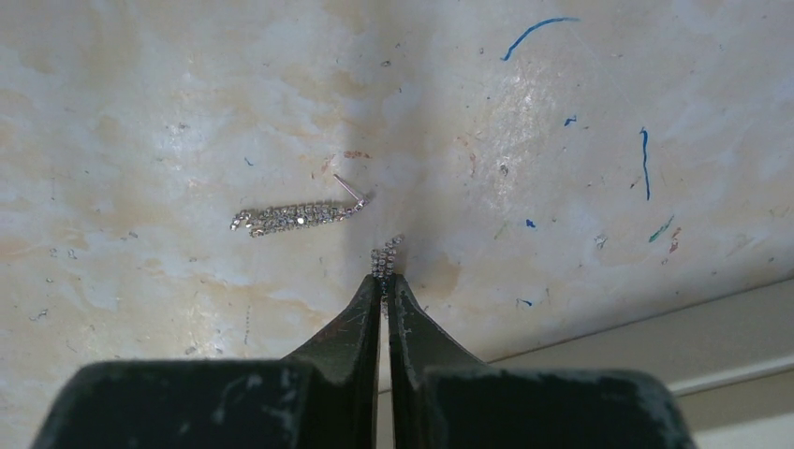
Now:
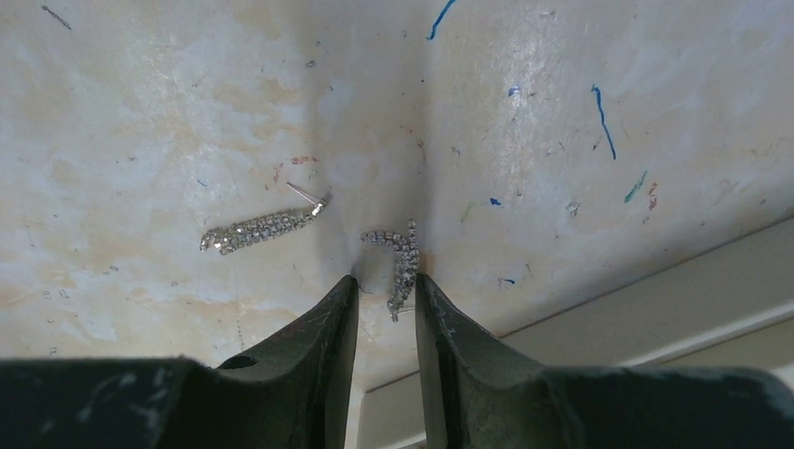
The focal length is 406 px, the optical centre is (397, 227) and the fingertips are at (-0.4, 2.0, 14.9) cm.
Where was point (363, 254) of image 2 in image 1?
[391, 257]
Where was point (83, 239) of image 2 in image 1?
[109, 200]
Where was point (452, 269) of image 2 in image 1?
[475, 284]
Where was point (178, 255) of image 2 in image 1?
[204, 231]
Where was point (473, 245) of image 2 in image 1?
[500, 263]
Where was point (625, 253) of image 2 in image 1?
[639, 290]
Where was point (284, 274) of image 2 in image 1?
[308, 266]
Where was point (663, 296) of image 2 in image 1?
[670, 335]
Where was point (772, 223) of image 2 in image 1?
[776, 280]
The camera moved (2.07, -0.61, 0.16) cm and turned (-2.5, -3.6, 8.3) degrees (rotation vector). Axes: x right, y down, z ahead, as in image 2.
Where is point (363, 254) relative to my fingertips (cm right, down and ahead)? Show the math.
Same point in image 1: (391, 257)
Lens distortion: small
With the camera's turn undone = (391, 257) rotated by (2.5, 3.6, -8.3) degrees = (420, 238)
Shift in x = 420 - 363 = 57 px
Pixels from centre = 420 - 397 = 23 px
Depth = (focal length · move right - pixels from centre · move ahead) / shift = (406 · 2.07 - 23 · 0.16) / 57 = (840.42 - 3.68) / 57 = 836.74 / 57 = 14.7 cm
Right of the camera = (x - centre x) · depth / focal length = (363 - 397) · 14.7 / 406 = -1.2 cm
Down from the camera = (y - centre y) · depth / focal length = (254 - 227) · 14.7 / 406 = 1.0 cm
Offset = (right, down, depth) - fingertips = (-1.2, 1.0, 14.7) - (-0.4, 2.0, 14.9) = (-0.8, -1.0, -0.2) cm
Between the fingers? maybe
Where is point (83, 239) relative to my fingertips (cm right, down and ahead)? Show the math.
Same point in image 1: (109, 200)
Lens distortion: small
With the camera's turn undone = (109, 200) rotated by (2.5, 3.6, -8.3) degrees = (143, 222)
Shift in x = 143 - 83 = 60 px
Pixels from centre = 143 - 397 = -254 px
Depth = (focal length · move right - pixels from centre · move ahead) / shift = (406 · 2.07 - (-254) · 0.16) / 60 = (840.42 - (-40.64)) / 60 = 881.06 / 60 = 14.7 cm
Right of the camera = (x - centre x) · depth / focal length = (83 - 397) · 14.7 / 406 = -11.4 cm
Down from the camera = (y - centre y) · depth / focal length = (239 - 227) · 14.7 / 406 = 0.4 cm
Offset = (right, down, depth) - fingertips = (-11.4, 0.4, 14.7) - (-0.4, 2.0, 14.9) = (-11.0, -1.6, -0.2) cm
Between the fingers? no
